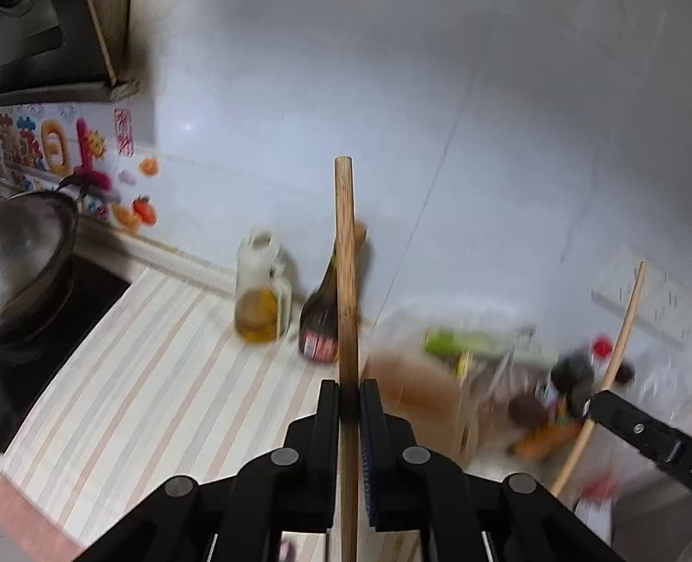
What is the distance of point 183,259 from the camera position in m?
0.561

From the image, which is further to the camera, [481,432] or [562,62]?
[481,432]

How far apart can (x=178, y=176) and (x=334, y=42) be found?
1.002 ft

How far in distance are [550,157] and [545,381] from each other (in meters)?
0.325

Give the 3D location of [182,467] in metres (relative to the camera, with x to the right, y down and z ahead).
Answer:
(-0.211, 0.236, 0.354)

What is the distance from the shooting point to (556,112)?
0.883ft

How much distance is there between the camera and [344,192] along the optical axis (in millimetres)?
137

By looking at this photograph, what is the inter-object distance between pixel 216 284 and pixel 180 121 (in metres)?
0.287

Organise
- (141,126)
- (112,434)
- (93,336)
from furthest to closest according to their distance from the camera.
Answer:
(93,336)
(141,126)
(112,434)

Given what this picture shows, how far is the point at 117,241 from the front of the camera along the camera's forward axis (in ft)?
1.899

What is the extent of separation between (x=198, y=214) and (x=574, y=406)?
2.003 feet

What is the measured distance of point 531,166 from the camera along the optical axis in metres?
0.316

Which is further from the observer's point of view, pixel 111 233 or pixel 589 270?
pixel 111 233

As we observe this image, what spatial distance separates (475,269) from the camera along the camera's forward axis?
1.390ft

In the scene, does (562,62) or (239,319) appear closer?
(562,62)

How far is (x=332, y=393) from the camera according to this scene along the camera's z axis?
0.111 metres

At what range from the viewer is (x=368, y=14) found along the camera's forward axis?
0.263 metres

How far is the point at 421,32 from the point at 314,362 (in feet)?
1.517

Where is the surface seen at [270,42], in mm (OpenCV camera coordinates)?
(-82, -264, 303)

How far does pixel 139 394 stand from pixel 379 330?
376 mm

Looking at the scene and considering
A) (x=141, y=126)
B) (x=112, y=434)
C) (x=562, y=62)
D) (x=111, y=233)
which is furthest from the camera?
(x=111, y=233)

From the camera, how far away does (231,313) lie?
0.551 meters

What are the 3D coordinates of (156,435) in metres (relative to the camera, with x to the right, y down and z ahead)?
(-0.256, 0.205, 0.373)
